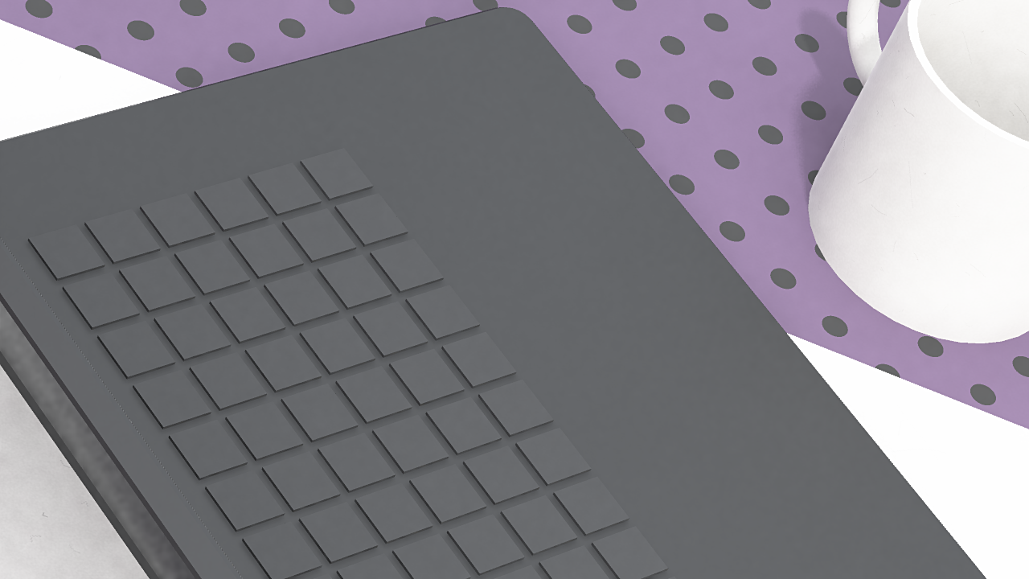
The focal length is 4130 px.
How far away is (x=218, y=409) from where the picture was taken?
1.137m

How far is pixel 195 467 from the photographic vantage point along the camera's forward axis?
3.672 feet

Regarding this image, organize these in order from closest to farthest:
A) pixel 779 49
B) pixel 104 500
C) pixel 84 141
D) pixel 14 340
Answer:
1. pixel 14 340
2. pixel 104 500
3. pixel 84 141
4. pixel 779 49

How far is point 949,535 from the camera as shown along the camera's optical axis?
1194 millimetres

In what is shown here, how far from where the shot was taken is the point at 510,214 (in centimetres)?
122.7

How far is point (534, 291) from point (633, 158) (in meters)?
0.073

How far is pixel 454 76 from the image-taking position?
126.0cm

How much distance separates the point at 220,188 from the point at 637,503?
0.500ft

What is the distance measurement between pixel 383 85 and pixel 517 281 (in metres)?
0.081

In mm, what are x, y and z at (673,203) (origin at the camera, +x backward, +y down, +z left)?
(-1252, -26, -48)

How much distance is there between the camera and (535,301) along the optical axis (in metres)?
1.205

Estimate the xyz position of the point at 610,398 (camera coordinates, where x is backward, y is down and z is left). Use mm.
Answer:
(-1188, 31, -28)

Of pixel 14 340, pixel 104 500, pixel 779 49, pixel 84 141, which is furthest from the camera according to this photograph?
pixel 779 49

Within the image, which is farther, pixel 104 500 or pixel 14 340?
pixel 104 500

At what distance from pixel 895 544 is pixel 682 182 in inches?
6.02

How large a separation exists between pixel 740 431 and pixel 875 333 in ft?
0.274

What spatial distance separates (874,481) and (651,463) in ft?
0.229

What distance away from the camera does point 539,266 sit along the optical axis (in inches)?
47.86

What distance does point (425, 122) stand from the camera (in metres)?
1.242

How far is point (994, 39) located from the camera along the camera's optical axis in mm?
1289

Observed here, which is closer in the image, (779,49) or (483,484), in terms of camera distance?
(483,484)

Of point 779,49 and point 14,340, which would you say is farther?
point 779,49

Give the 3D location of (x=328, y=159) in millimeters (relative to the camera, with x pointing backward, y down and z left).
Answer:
(-1216, -38, 55)
